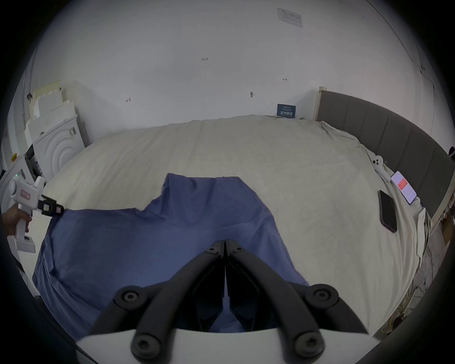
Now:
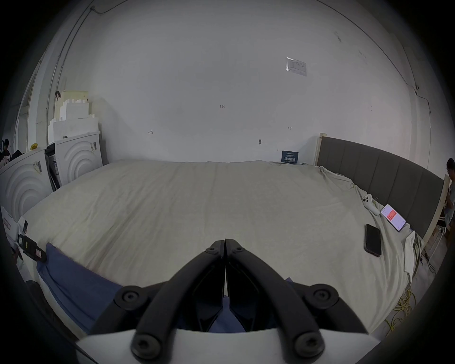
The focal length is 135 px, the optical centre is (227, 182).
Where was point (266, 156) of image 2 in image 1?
[259, 111]
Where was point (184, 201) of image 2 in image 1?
[160, 167]
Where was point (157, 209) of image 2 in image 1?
[128, 182]
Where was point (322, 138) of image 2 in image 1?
[322, 92]
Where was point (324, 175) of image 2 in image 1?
[327, 131]
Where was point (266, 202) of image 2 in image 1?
[262, 158]
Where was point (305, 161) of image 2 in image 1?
[304, 116]
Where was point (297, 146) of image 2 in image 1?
[294, 100]
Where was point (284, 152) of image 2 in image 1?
[279, 105]
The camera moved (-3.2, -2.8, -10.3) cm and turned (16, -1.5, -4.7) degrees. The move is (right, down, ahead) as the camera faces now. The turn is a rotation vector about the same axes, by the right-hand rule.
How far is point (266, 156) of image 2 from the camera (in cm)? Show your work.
Match in image 1: (259, 111)
Lens distortion: too large to triangulate
Depth ≈ 116.5 cm
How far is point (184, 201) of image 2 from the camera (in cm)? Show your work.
Match in image 1: (160, 167)
Lens distortion: too large to triangulate
Depth ≈ 47.7 cm
